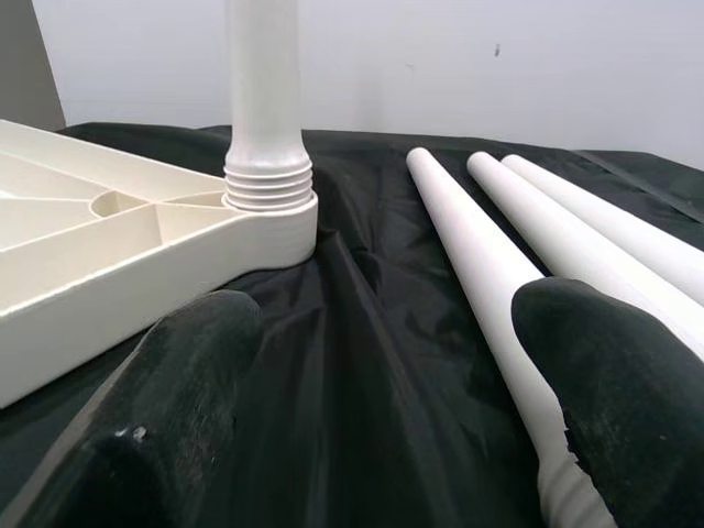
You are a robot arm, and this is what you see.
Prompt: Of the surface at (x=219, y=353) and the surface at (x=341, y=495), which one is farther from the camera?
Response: surface at (x=341, y=495)

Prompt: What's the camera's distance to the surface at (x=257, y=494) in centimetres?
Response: 12.7

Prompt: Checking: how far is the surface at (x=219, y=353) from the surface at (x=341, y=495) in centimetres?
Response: 7.6

